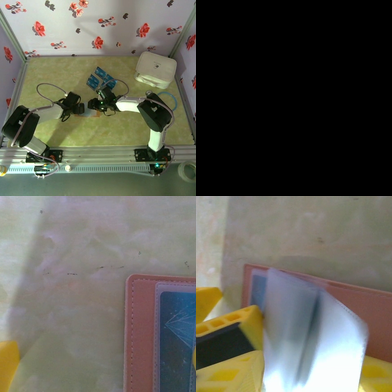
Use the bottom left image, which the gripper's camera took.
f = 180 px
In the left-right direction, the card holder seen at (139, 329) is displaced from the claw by 1.9 cm right.
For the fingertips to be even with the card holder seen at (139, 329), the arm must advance 0.6 cm.
